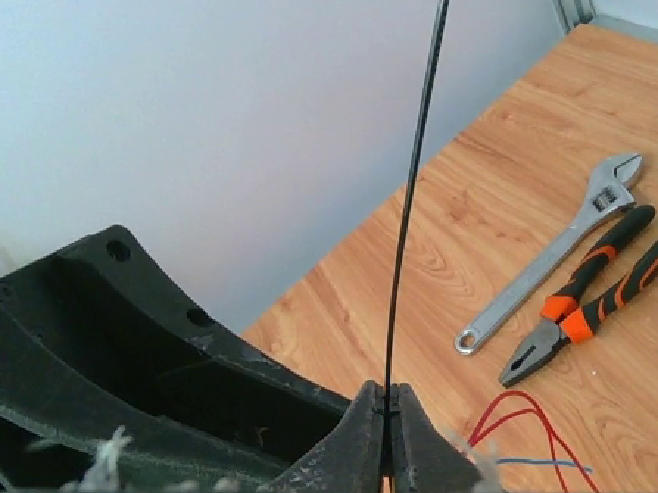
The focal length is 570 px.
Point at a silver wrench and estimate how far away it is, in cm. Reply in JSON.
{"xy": [610, 197], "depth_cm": 52.4}
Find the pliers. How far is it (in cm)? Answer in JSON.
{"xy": [567, 323], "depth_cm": 47.3}
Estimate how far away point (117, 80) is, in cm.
55.3
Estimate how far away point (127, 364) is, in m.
0.18
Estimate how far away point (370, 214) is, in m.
0.76
